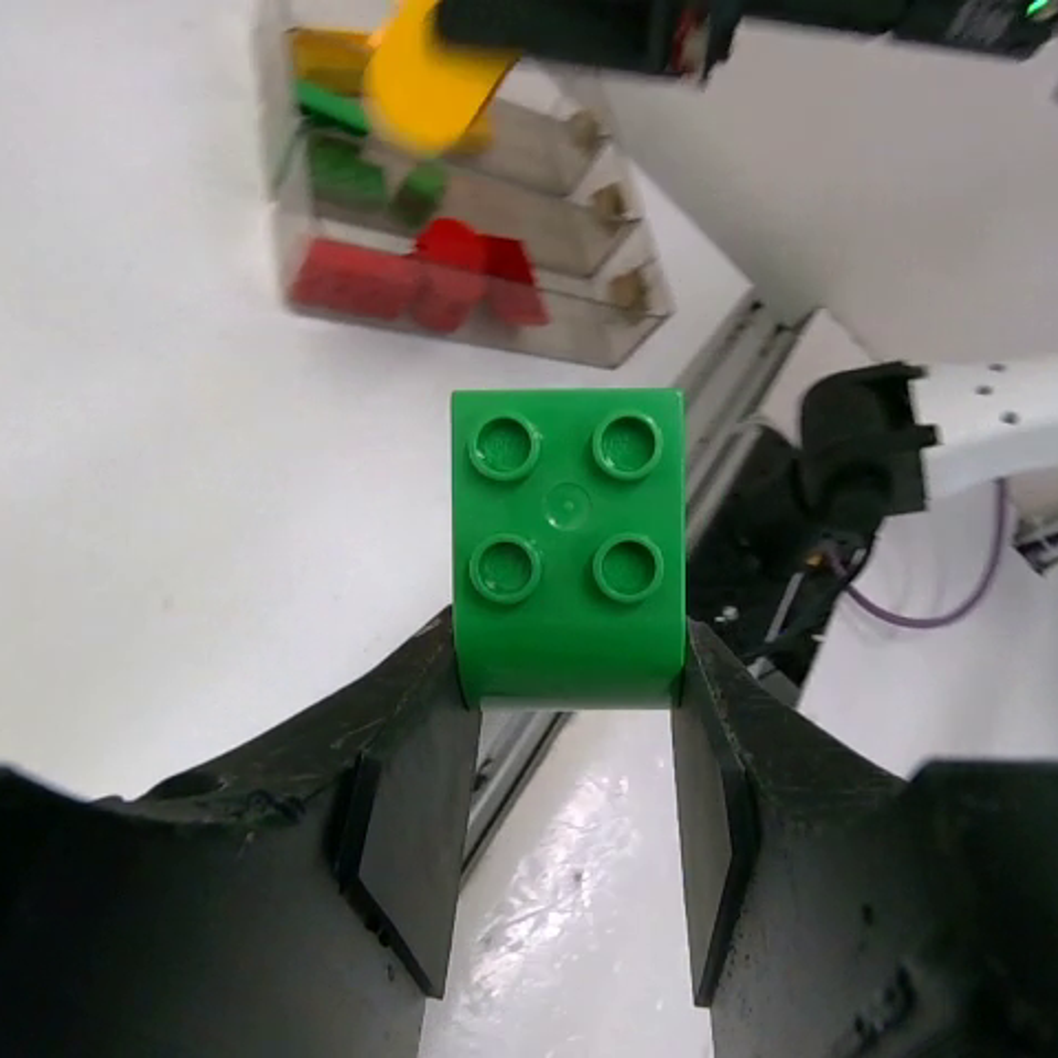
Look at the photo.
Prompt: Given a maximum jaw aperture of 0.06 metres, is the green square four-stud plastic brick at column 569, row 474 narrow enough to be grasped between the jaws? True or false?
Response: True

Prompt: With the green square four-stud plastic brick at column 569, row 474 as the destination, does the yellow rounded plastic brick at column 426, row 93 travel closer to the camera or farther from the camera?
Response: Closer

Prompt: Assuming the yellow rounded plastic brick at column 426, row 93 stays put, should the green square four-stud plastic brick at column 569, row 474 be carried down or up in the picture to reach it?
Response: Up

